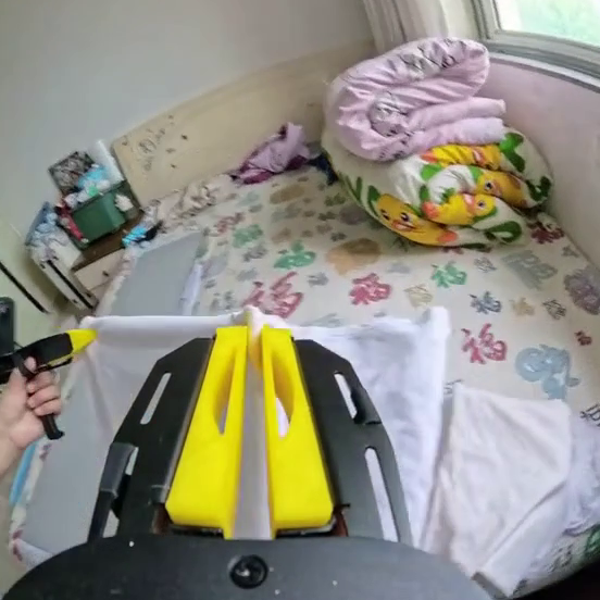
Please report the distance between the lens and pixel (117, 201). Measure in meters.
about 2.19 m
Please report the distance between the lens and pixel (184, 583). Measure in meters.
about 0.03 m
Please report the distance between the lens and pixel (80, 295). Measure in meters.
about 2.28 m
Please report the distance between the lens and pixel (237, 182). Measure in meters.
about 2.15 m
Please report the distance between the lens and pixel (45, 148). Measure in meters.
about 1.96 m
